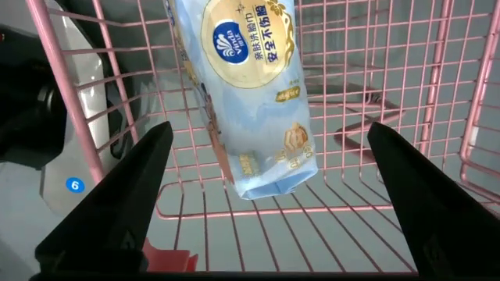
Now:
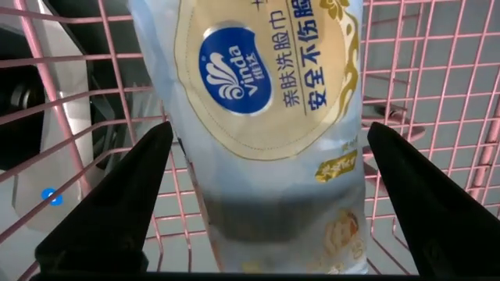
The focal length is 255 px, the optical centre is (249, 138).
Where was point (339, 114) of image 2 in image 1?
[285, 64]
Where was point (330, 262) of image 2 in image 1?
[290, 155]
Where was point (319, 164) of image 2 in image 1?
[277, 92]
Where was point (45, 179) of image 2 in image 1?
[68, 169]
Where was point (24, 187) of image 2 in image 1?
[50, 176]
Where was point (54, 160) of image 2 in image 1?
[76, 151]
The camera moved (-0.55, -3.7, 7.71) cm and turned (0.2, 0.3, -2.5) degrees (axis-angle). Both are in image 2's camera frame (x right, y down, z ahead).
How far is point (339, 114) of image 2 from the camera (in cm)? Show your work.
In image 1: (285, 64)
Lens distortion: small
Corrected for the turn = (285, 64) rotated by (-0.2, -0.3, 2.5) degrees = (287, 67)
Parallax in x = 287 - 339 = -52 px
Pixels from centre = 287 - 249 = 38 px
Depth = (focal length × move right - pixels from centre × move ahead) / parallax = (255 × (-0.55) - 38 × 7.71) / (-52) = (-140.25 - 292.98) / (-52) = -433.23 / (-52) = 8.3 cm
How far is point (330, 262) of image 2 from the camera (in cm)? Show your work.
In image 1: (290, 155)
Lens distortion: small
Corrected for the turn = (290, 155) rotated by (-0.2, -0.3, 2.5) degrees = (288, 158)
Parallax in y = 158 - 262 = -104 px
Pixels from centre = 158 - 138 = 20 px
Depth = (focal length × move down - pixels from centre × move ahead) / parallax = (255 × (-3.7) - 20 × 7.71) / (-104) = (-943.5 - 154.2) / (-104) = -1097.7 / (-104) = 10.6 cm
